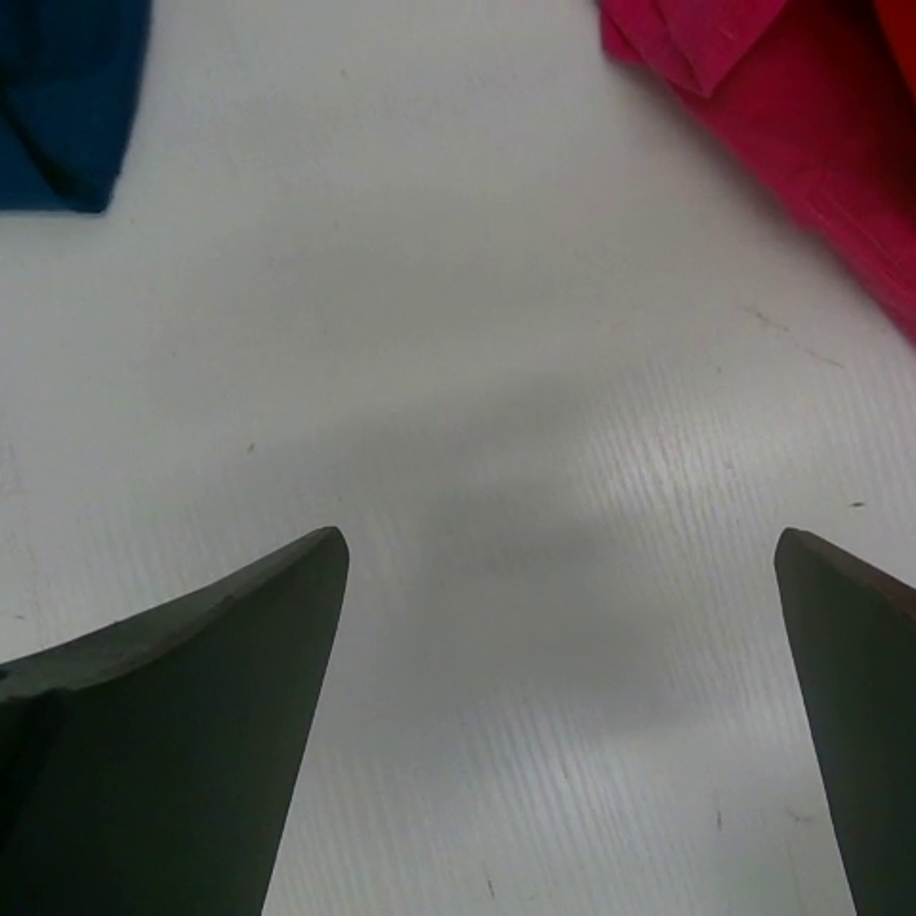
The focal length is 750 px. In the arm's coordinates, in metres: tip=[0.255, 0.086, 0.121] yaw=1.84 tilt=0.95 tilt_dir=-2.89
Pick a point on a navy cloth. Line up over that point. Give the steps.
Navy cloth: pixel (44, 71)
Going straight down, the gripper lands at: (553, 539)
Gap right in the picture ≈ -0.177 m
Gap up in the picture ≈ 0.164 m
Picture right, in the arm's axes = (cos(yaw), sin(yaw)) = (cos(1.84), sin(1.84)) = (-0.266, 0.964)
Picture up, in the arm's axes = (-sin(yaw), cos(yaw)) = (-0.964, -0.266)
Move = gap right · picture right + gap up · picture up = -0.177 · (-0.266, 0.964) + 0.164 · (-0.964, -0.266) = (-0.111, -0.214) m
Target = tip + move = (0.255, 0.086) + (-0.111, -0.214) = (0.144, -0.128) m
Length of the move = √((-0.111)² + (-0.214)²) = 0.241 m
Lined up before moving (within 0.02 m)? 0.241 ≥ 0.02, so no
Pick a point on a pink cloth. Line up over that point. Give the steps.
Pink cloth: pixel (794, 81)
Going straight down, the gripper lands at: (553, 539)
Gap right in the picture ≈ 0.082 m
Gap up in the picture ≈ 0.154 m
Picture right, in the arm's axes = (cos(yaw), sin(yaw)) = (cos(1.84), sin(1.84)) = (-0.266, 0.964)
Picture up, in the arm's axes = (-sin(yaw), cos(yaw)) = (-0.964, -0.266)
Move = gap right · picture right + gap up · picture up = 0.082 · (-0.266, 0.964) + 0.154 · (-0.964, -0.266) = (-0.170, 0.038) m
Target = tip + move = (0.255, 0.086) + (-0.170, 0.038) = (0.085, 0.124) m
Length of the move = √((-0.170)² + 0.038²) = 0.174 m
Lined up before moving (within 0.02 m)? 0.174 ≥ 0.02, so no
